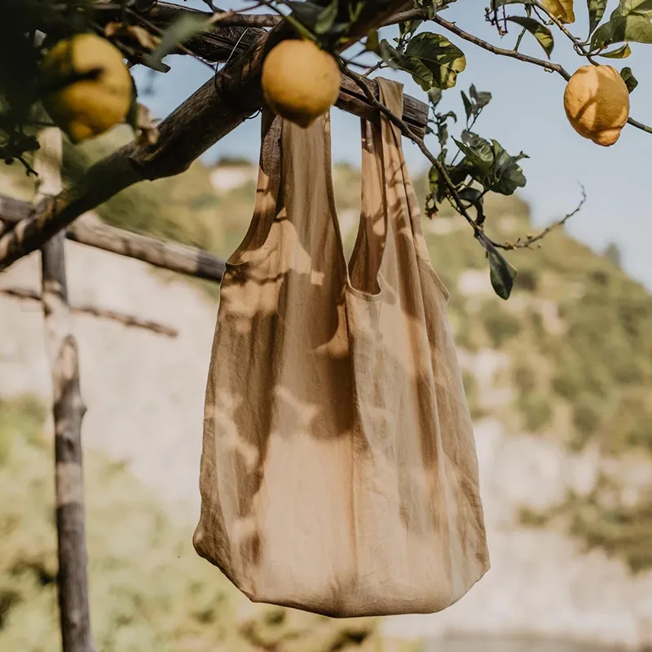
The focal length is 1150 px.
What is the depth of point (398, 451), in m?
1.45
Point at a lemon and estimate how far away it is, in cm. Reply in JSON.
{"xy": [89, 92], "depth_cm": 95.0}
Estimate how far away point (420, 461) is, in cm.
147.2
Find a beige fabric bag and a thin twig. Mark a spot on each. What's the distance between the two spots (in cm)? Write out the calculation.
Beige fabric bag: at (337, 398), depth ≈ 146.9 cm
Thin twig: at (444, 173), depth ≈ 150.1 cm
Offset across the image ≈ 32.3 cm
Depth offset = 150.1 − 146.9 = 3.2 cm
Distance = √(offset across the image² + depth offset²) = √(32.3² + 3.2²) = 32.5 cm
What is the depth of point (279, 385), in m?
1.45
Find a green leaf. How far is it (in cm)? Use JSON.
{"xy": [427, 60], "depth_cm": 127.4}
